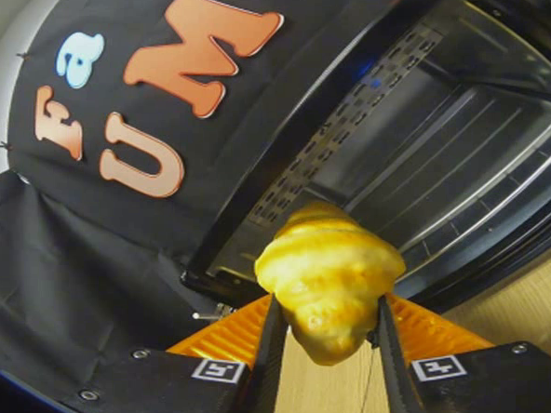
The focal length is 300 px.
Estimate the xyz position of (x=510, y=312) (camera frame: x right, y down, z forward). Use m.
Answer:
(0.147, 0.085, 0.138)

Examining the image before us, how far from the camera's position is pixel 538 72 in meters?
0.120

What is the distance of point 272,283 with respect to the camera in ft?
0.478

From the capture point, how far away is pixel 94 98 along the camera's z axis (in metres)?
0.700

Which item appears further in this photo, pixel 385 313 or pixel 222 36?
pixel 222 36

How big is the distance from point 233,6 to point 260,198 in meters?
0.616

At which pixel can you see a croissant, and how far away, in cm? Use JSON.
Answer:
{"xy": [329, 277], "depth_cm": 13.2}

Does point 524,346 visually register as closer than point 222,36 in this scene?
Yes

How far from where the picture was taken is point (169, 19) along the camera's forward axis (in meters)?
0.544

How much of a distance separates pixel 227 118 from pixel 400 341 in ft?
2.225

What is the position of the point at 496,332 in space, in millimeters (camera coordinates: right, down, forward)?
(137, 101, 138)

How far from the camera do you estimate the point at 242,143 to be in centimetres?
71.5

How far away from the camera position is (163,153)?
2.528ft

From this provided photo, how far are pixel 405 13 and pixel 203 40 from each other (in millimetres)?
619

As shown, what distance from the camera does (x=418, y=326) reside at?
0.342 feet

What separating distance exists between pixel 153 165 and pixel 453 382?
0.861 m

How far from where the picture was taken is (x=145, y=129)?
73.6 cm

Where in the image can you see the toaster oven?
[462,125]
